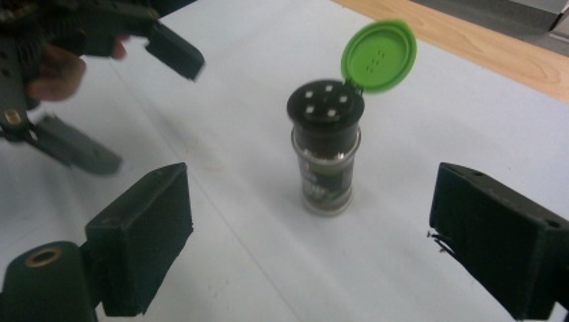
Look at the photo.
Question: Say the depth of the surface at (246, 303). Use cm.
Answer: 20.1cm

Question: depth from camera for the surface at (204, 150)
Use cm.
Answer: 28.4cm

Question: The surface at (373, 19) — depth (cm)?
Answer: 41.4cm

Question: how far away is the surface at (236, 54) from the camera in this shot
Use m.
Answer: 0.368m

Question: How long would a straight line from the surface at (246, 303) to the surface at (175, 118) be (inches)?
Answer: 8.1in

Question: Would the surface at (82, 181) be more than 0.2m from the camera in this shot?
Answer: yes

